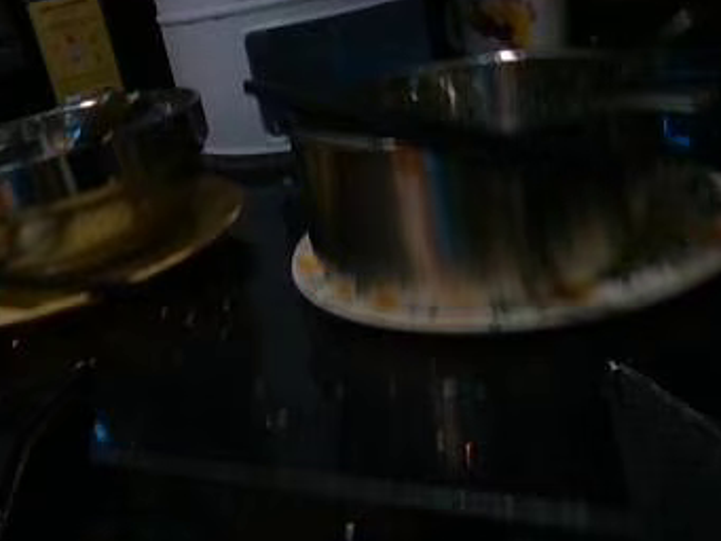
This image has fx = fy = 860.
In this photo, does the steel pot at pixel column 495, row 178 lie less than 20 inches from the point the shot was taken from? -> Yep.
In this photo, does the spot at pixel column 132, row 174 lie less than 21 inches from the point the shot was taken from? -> Yep.
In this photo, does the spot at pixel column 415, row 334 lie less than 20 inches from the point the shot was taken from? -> Yep.
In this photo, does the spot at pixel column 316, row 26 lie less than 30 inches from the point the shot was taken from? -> Yep.
